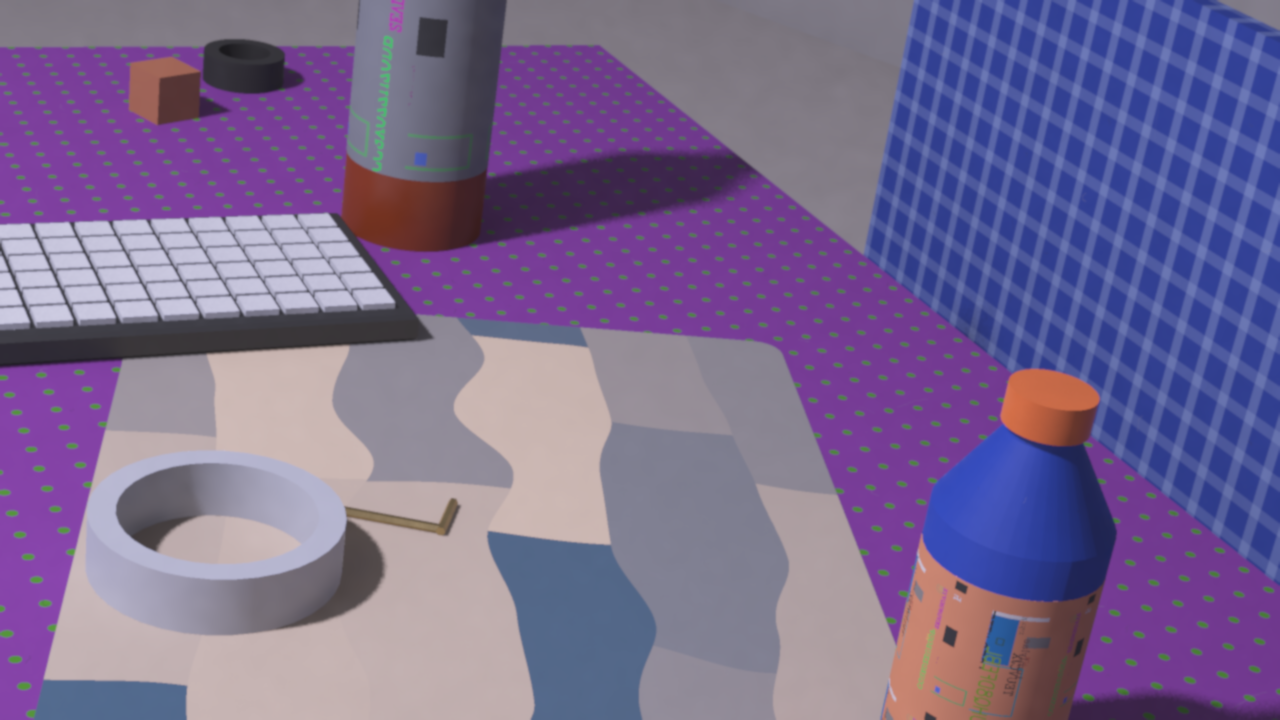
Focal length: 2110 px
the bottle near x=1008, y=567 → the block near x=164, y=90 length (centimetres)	71
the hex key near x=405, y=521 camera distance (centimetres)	86
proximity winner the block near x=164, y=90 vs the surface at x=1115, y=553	surface at x=1115, y=553
